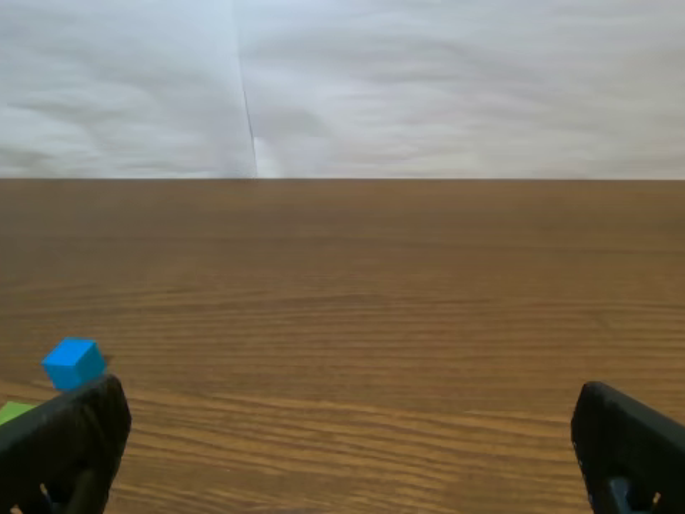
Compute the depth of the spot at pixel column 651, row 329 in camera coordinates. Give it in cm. The depth is 36.0 cm.
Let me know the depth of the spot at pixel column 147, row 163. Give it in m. It's 0.681 m away.
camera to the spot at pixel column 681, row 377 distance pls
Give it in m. Approximately 0.319 m.
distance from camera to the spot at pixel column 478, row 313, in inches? Looks like 15.3 in.
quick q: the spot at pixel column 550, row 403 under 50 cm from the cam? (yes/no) yes
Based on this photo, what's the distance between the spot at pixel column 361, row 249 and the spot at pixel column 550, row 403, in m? Best guess: 0.240 m.
